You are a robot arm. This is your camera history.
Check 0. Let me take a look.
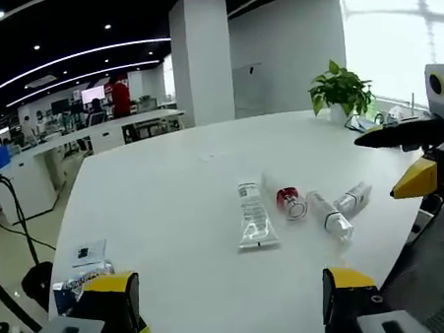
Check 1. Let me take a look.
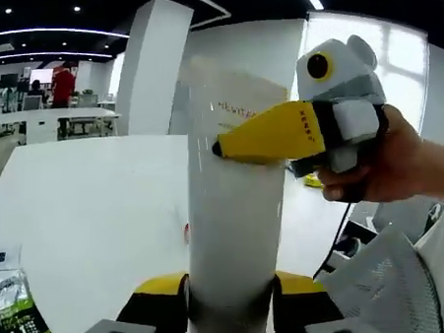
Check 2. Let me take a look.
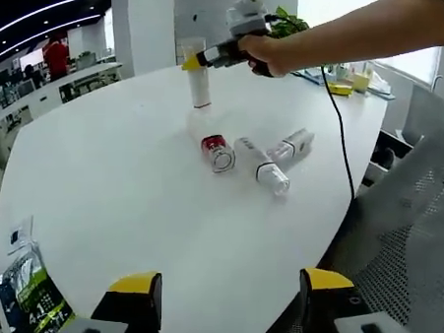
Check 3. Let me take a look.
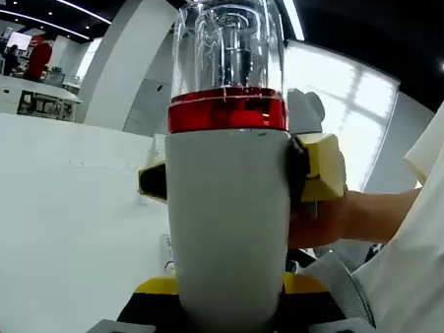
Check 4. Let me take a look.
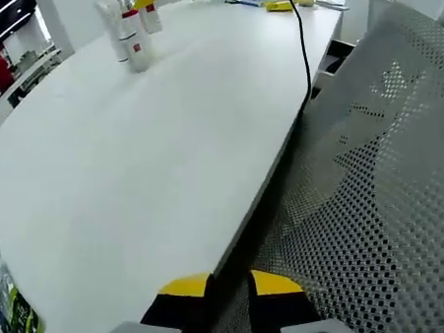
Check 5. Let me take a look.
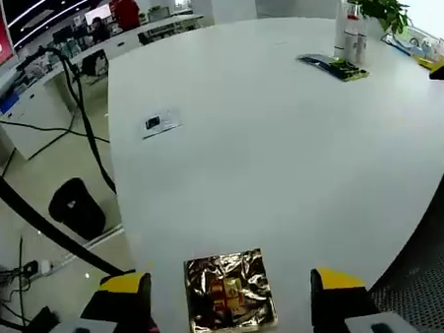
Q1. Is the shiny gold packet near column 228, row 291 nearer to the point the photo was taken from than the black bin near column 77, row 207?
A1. Yes.

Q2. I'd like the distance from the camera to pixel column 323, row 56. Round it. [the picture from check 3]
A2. It's 92 inches away.

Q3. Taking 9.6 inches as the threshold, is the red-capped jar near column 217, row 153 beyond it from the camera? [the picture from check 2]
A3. Yes.

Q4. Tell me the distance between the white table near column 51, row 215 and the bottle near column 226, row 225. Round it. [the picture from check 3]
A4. Estimated: 15 inches.

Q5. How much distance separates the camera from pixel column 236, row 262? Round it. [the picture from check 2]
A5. Maybe 8 inches.

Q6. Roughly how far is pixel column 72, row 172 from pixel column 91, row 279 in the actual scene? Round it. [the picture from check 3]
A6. Roughly 14 inches in a straight line.

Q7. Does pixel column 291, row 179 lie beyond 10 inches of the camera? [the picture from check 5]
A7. No.

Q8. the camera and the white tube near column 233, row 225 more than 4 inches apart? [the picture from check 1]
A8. No.

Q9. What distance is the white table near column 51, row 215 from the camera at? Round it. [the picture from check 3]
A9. Somewhere near 11 inches.

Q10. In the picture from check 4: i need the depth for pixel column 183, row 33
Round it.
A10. About 19 inches.

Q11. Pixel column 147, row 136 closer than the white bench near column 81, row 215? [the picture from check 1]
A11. No.

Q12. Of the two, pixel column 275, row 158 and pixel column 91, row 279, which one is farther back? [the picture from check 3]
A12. Pixel column 91, row 279 is the farther one.

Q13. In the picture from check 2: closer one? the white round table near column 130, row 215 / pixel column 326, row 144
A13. The white round table near column 130, row 215 is nearer the lens.

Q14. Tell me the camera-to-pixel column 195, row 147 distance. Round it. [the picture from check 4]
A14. It's about 9 inches away.

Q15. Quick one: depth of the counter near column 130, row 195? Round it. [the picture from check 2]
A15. Looks like 11 inches.

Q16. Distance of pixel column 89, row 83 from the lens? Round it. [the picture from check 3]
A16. Approximately 95 inches.

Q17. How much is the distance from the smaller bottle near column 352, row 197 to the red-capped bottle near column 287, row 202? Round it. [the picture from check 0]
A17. My estimate is 5 inches.

